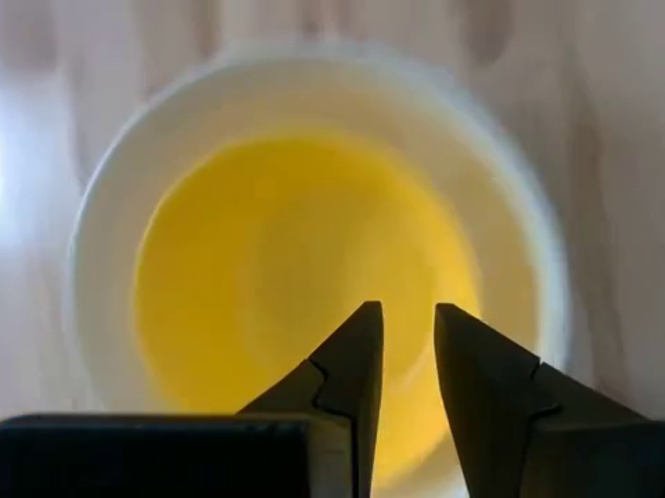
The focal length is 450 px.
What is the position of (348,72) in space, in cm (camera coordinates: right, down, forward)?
(0.5, -5.3, 13.6)

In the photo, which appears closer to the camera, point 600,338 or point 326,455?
point 326,455

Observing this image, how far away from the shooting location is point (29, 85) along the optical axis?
0.249m

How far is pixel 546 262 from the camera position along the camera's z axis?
0.400 feet

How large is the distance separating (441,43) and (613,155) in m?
0.084

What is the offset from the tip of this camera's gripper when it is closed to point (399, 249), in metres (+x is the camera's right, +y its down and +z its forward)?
(0.009, -0.020, 0.075)

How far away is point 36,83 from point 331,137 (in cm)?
18.9

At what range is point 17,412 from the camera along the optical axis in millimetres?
260

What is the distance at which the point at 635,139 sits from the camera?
0.165 meters

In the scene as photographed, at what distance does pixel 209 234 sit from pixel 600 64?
169 millimetres

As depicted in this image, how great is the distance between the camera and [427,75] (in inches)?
7.40

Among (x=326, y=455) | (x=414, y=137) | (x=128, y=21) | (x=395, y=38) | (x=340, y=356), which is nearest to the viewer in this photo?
(x=326, y=455)

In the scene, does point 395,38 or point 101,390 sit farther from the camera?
point 395,38

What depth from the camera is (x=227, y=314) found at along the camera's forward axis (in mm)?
194

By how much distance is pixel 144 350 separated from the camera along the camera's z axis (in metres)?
0.175

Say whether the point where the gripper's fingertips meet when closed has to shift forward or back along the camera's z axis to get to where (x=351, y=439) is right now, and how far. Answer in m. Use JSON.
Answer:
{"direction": "back", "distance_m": 0.054}

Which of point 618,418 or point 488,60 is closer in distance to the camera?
point 618,418

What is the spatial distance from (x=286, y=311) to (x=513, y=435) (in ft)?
0.473

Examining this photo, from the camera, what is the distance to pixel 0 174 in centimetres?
25.7

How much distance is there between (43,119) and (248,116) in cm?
15.7

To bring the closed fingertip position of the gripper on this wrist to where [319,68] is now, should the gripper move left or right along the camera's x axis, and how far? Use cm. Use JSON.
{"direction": "left", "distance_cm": 2.3}

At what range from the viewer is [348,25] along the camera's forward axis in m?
0.198

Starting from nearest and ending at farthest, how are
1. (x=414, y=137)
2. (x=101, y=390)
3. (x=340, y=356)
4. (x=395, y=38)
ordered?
(x=340, y=356) → (x=414, y=137) → (x=101, y=390) → (x=395, y=38)

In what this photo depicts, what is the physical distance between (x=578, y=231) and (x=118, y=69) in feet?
0.752

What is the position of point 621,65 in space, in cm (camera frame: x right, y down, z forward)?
(11.3, -7.2, 16.6)

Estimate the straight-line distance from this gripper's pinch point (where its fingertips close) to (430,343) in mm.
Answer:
78

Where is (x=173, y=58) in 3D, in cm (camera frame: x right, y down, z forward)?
(-7.6, -9.2, 22.3)
